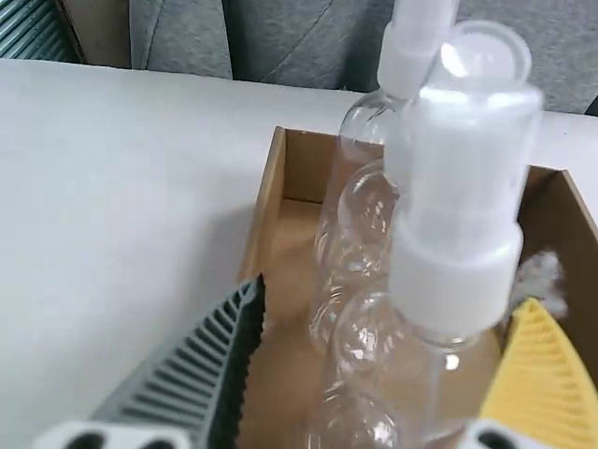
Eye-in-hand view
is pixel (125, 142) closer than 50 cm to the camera Yes
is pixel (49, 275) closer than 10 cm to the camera No
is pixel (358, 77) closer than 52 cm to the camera Yes
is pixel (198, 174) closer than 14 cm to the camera No
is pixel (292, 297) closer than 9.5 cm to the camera No
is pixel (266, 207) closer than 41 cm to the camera Yes
